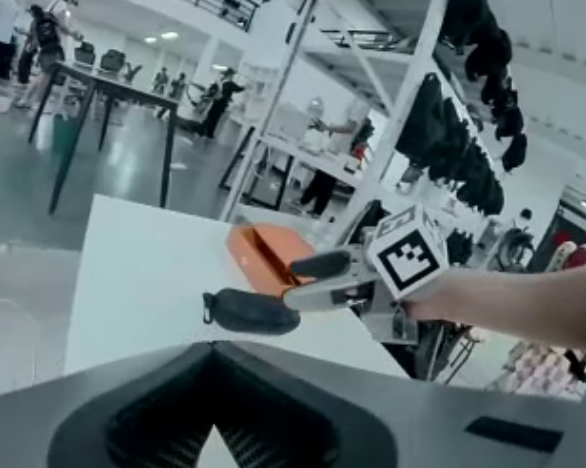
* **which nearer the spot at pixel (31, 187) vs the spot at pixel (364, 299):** the spot at pixel (364, 299)
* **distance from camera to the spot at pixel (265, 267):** 594 millimeters
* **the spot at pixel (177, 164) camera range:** 2864 millimeters
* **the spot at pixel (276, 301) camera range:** 491 millimeters
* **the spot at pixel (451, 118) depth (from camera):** 929 millimeters
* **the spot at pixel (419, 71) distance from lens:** 788 millimeters
